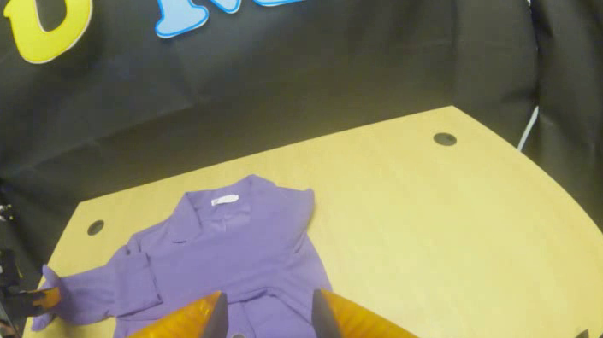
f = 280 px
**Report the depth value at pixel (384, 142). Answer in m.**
0.616 m.

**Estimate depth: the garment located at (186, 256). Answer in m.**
0.412 m.

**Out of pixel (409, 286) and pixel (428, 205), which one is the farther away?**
Pixel (428, 205).

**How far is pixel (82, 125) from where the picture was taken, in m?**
0.521 m.

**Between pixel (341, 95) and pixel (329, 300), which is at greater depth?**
Pixel (341, 95).

